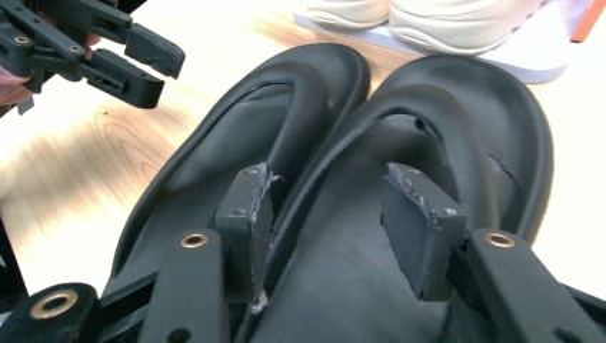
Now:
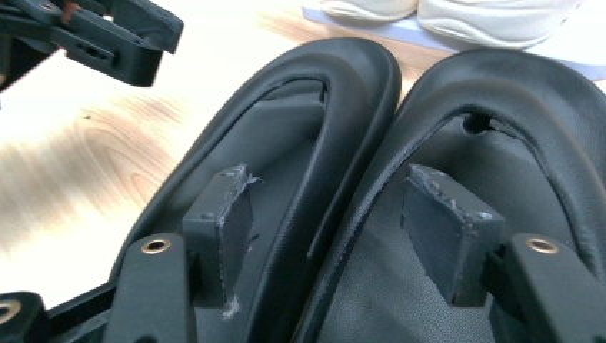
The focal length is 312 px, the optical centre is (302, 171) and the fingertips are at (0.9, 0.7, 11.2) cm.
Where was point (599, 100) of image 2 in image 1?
[526, 103]
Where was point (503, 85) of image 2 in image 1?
[435, 89]
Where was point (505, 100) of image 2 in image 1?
[427, 104]
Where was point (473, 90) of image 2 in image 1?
[405, 95]
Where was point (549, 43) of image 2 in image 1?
[503, 48]
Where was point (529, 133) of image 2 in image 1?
[440, 131]
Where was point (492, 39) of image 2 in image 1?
[446, 46]
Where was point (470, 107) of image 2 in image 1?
[398, 109]
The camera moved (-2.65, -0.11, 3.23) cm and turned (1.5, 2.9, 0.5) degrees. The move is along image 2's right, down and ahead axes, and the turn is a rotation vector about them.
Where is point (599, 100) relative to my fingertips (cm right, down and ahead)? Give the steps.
Match in image 1: (526, 103)
Lens distortion: small
Without the rotation = (526, 103) rotated by (-1.5, -2.9, -0.5) degrees = (501, 112)
Disparity in x = 501 - 599 = -98 px
Pixels from centre = 501 - 302 = 199 px
Depth = (focal length * move right - pixels from centre * move ahead) / disparity = (312 * (-2.65) - 199 * 3.23) / (-98) = (-826.8 - 642.77) / (-98) = -1469.57 / (-98) = 15.0 cm
Right of the camera = (x - centre x) * depth / focal length = (599 - 302) * 15.0 / 312 = 14.3 cm
Down from the camera = (y - centre y) * depth / focal length = (100 - 171) * 15.0 / 312 = -3.4 cm
Offset = (right, down, depth) - fingertips = (14.3, -3.4, 15.0) - (0.9, 0.7, 11.2) = (13.4, -4.1, 3.8) cm
Is that point where the fingertips would close? no
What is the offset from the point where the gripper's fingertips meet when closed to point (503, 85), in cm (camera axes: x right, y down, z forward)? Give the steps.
Match in image 1: (435, 89)
Lens distortion: small
Without the rotation = (435, 89) rotated by (-1.5, -2.9, -0.5) degrees = (415, 98)
Disparity in x = 415 - 503 = -88 px
Pixels from centre = 415 - 302 = 113 px
Depth = (focal length * move right - pixels from centre * move ahead) / disparity = (312 * (-2.65) - 113 * 3.23) / (-88) = (-826.8 - 364.99) / (-88) = -1191.79 / (-88) = 13.5 cm
Right of the camera = (x - centre x) * depth / focal length = (503 - 302) * 13.5 / 312 = 8.7 cm
Down from the camera = (y - centre y) * depth / focal length = (85 - 171) * 13.5 / 312 = -3.7 cm
Offset = (right, down, depth) - fingertips = (8.7, -3.7, 13.5) - (0.9, 0.7, 11.2) = (7.8, -4.4, 2.3) cm
Is that point where the fingertips would close? no
